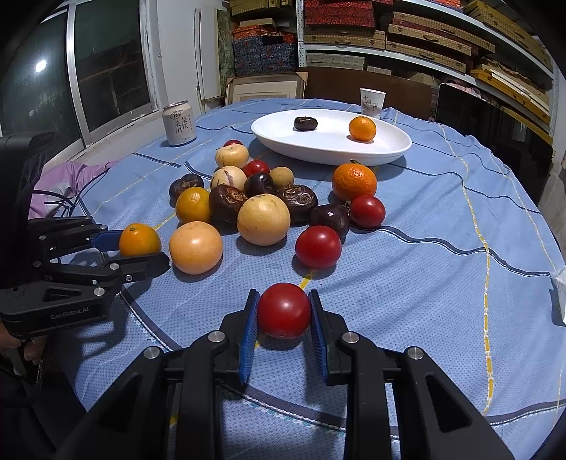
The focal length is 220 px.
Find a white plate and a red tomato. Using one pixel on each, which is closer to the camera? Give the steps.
White plate: pixel (321, 139), depth ~ 32.7 cm
Red tomato: pixel (283, 307), depth ~ 10.1 cm
Compare the depths: 10.1 < 32.7
Answer: red tomato
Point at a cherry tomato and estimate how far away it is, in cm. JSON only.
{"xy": [366, 211], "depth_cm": 17.1}
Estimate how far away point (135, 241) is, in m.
0.134
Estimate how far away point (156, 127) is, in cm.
110.9
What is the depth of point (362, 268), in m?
0.153
